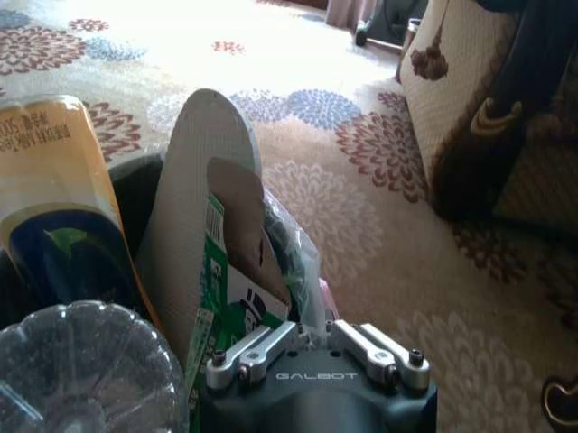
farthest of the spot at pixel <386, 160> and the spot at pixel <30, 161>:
The spot at pixel <386, 160>
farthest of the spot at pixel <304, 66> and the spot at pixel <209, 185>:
The spot at pixel <304, 66>
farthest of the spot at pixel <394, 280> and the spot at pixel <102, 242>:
The spot at pixel <394, 280>
